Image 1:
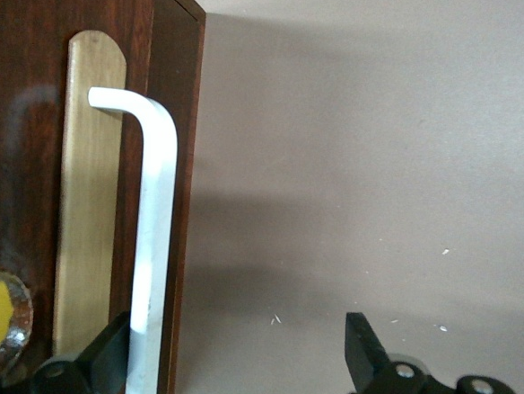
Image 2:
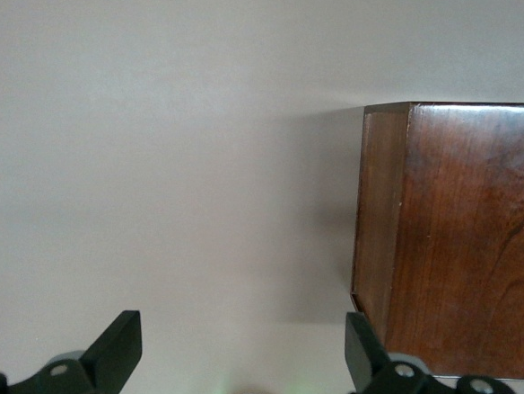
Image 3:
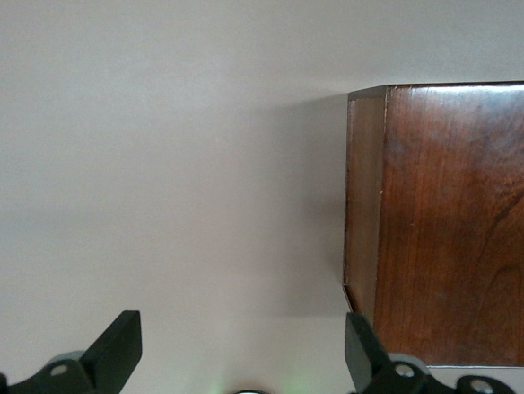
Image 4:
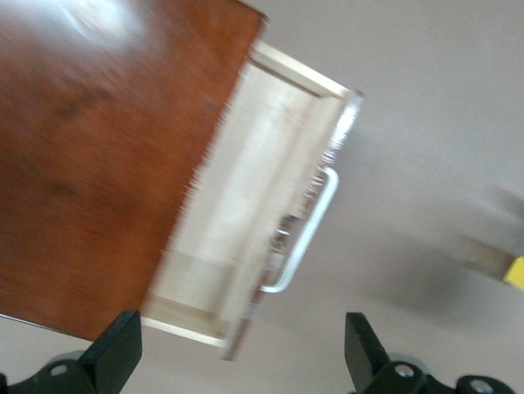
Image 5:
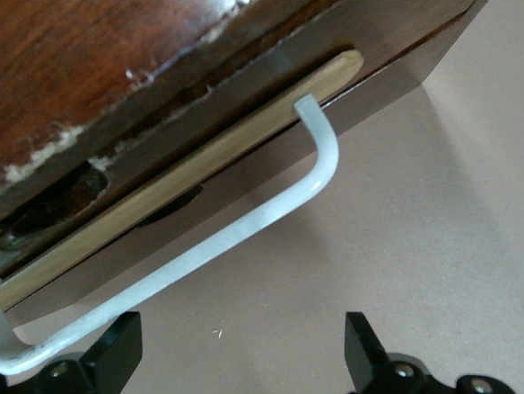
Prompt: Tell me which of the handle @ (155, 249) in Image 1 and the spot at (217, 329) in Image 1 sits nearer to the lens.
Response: the handle @ (155, 249) in Image 1

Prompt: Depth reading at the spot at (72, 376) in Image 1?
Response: around 10.1 cm

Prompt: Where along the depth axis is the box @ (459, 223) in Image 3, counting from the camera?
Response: around 38.9 cm

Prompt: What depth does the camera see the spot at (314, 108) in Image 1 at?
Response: around 26.0 cm

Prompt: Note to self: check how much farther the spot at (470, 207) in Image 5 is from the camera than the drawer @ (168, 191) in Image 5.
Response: around 11.9 cm

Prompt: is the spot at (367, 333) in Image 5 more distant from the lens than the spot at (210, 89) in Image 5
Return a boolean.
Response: true

